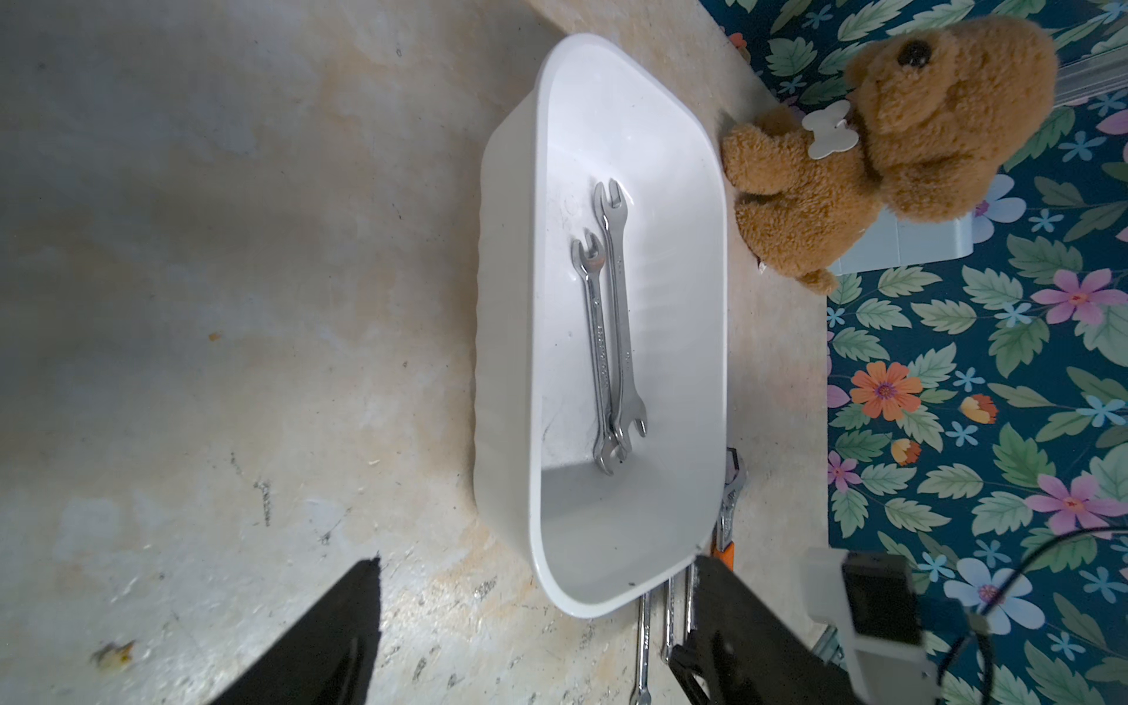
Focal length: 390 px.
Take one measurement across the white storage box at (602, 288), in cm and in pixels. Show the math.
Physical span ≈ 23.8 cm
Edge pixels: (597, 615), (606, 41)
Span in pixels = sqrt((606 - 597)^2 + (615 - 41)^2) = 574 px
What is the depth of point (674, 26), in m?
0.344
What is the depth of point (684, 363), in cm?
25.2
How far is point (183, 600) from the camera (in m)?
0.133
